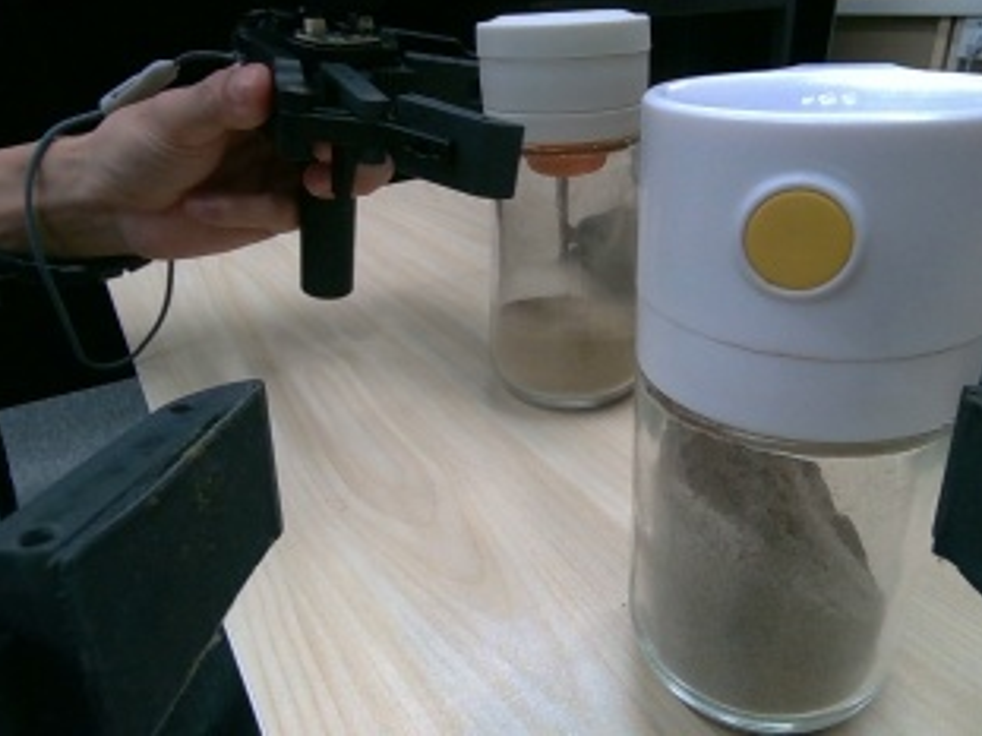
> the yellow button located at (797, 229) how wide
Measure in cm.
Around 1.5 cm across.
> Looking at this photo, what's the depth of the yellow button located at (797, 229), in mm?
The depth is 100 mm.
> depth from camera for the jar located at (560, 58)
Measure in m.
It's about 0.221 m away.
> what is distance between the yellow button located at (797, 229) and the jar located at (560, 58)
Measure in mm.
approx 146 mm
